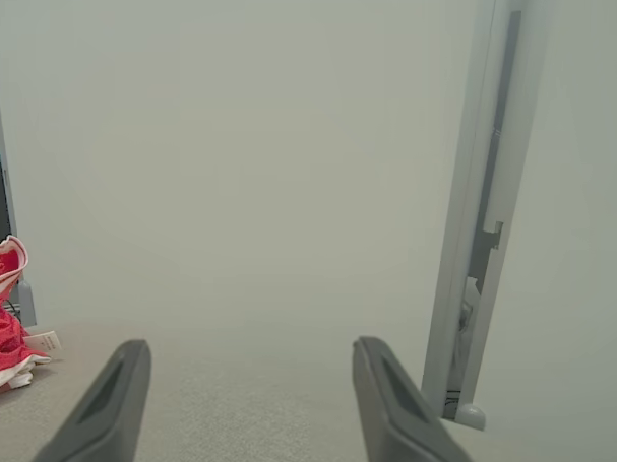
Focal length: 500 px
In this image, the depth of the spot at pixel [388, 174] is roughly 70.5 centimetres.
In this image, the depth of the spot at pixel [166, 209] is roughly 89.6 centimetres.
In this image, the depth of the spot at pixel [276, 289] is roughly 81.3 centimetres.
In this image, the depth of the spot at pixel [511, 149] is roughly 64.8 centimetres.
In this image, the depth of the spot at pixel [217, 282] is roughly 86.9 centimetres.
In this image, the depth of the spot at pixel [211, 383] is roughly 46.7 centimetres.
